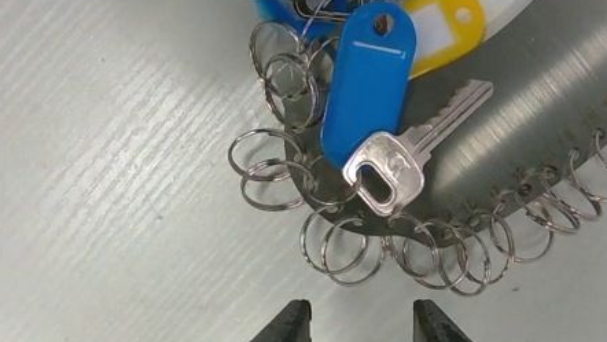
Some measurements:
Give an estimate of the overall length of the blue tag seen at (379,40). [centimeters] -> 4.1
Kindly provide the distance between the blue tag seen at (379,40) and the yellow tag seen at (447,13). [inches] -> 1.1
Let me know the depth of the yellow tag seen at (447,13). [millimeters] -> 160
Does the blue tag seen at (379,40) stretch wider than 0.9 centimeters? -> yes
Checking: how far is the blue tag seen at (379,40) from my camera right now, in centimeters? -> 14.5
